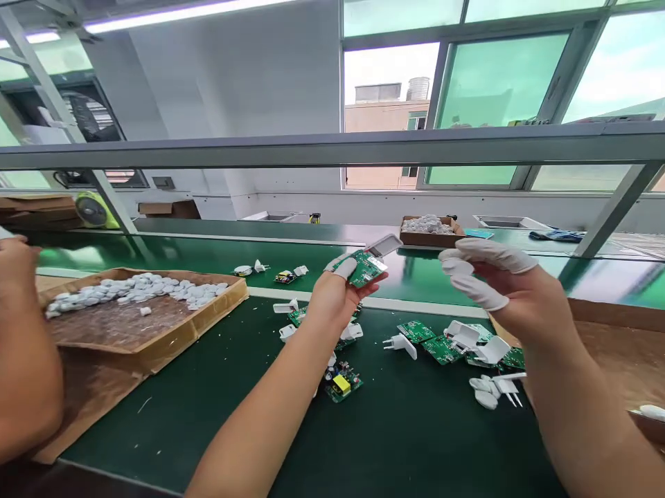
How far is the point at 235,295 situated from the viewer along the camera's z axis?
0.508 metres

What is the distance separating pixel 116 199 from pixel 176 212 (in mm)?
1932

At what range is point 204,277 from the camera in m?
0.597

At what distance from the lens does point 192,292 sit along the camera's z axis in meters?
0.566

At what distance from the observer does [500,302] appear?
0.142 meters

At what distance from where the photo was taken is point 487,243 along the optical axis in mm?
146

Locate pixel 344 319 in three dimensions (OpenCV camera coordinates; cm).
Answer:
(1.4, 10.2, 23.6)

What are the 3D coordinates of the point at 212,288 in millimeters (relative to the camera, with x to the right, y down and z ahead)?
(-299, 133, 563)

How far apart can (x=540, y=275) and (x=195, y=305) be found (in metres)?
0.624

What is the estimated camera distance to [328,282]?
23.9 cm

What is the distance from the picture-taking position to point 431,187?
88.38 inches

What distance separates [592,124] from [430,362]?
19.99 inches

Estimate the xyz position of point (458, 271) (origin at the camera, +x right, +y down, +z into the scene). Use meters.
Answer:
(0.095, 0.023, 0.157)

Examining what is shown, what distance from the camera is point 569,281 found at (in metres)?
0.815

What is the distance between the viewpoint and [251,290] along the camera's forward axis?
592 mm
